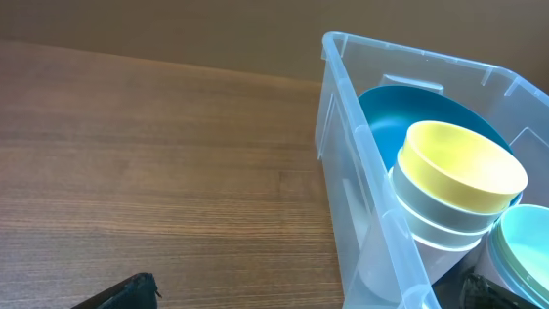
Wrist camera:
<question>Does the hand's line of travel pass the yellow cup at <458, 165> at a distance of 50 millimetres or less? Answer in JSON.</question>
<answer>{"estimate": false}</answer>
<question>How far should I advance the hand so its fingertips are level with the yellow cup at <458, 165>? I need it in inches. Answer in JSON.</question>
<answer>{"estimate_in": 5.1}</answer>
